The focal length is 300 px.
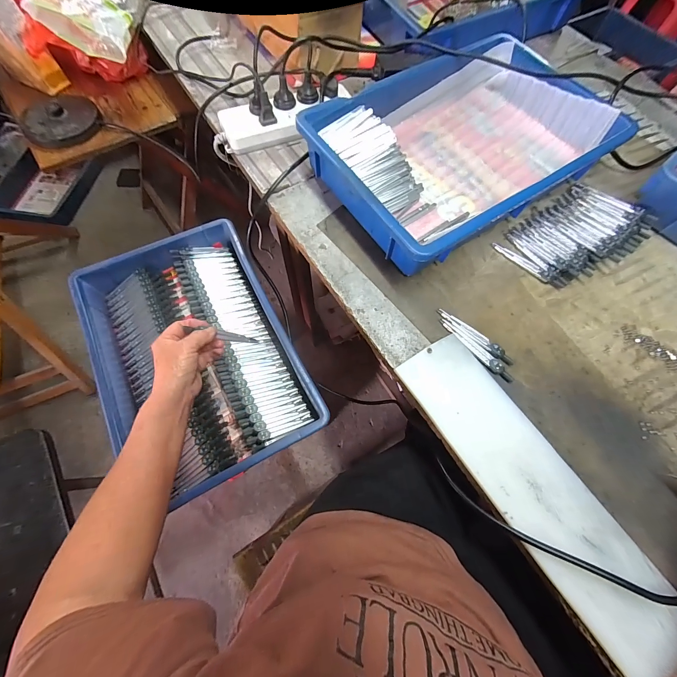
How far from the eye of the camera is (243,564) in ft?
1.42

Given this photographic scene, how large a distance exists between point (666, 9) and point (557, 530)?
2005 millimetres

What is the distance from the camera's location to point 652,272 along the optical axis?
17.20 inches

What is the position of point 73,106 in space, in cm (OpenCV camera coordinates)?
(-54.3, -47.5, 61.6)

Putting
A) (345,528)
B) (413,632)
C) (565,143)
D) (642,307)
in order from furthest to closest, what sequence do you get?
(565,143)
(642,307)
(345,528)
(413,632)

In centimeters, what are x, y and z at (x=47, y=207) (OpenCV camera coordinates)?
(-108.9, -49.0, 112.1)

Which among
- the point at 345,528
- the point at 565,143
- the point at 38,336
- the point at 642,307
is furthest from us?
the point at 38,336

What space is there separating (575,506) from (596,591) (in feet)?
0.23

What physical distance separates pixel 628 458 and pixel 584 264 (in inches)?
9.94

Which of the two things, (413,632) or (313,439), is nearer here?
(413,632)

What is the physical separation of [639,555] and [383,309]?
0.36m

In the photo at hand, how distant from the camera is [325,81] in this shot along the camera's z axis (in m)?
0.49

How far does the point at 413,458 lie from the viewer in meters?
0.41

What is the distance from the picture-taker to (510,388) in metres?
0.36

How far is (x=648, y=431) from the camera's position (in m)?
0.35

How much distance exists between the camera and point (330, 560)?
0.30 meters

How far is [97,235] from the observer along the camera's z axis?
3.830ft

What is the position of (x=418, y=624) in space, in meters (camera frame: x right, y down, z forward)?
(0.058, 0.206, 0.216)

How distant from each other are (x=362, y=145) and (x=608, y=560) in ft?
1.81

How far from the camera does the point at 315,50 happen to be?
0.51m

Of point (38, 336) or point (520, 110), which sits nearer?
point (520, 110)

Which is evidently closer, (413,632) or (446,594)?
(413,632)

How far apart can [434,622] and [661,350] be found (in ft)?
1.39
